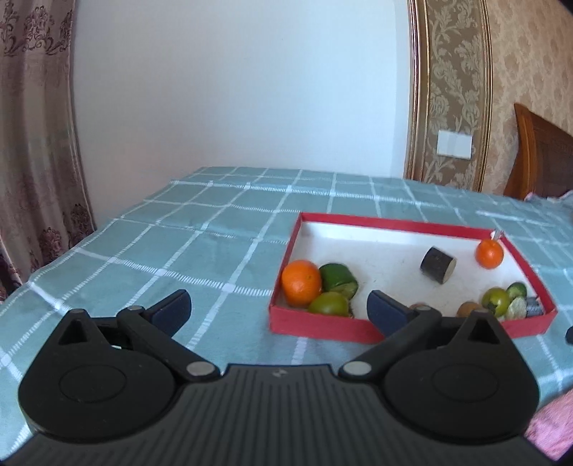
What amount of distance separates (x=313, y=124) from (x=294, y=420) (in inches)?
35.21

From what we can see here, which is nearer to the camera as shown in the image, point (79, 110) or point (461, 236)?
point (461, 236)

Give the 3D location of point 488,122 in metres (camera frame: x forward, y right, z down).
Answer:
(0.755, 0.830, -0.414)

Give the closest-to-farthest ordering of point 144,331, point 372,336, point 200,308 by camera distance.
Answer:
point 144,331
point 372,336
point 200,308

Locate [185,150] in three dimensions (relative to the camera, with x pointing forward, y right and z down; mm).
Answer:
(857, -322, -264)

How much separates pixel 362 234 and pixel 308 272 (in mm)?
154

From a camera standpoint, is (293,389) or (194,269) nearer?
(293,389)

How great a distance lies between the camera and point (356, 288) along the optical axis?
24.2 cm

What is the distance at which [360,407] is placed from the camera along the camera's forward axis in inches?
1.83

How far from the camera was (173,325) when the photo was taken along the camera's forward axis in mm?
112

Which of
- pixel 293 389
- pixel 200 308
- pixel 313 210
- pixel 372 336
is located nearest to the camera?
pixel 293 389

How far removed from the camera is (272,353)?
20.1 centimetres

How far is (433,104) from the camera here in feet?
2.40

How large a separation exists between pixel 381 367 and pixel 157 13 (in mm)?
1071

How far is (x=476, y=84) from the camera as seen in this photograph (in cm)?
69.2

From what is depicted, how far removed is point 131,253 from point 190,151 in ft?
2.02

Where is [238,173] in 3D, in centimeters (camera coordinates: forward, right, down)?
(68.4, -10.6, -14.0)

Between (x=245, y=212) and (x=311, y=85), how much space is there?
0.58 m

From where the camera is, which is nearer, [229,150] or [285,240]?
[285,240]

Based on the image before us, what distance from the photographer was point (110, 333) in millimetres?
80

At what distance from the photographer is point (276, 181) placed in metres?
0.61

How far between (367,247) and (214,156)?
686 mm

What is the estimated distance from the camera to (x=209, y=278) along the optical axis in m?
0.29
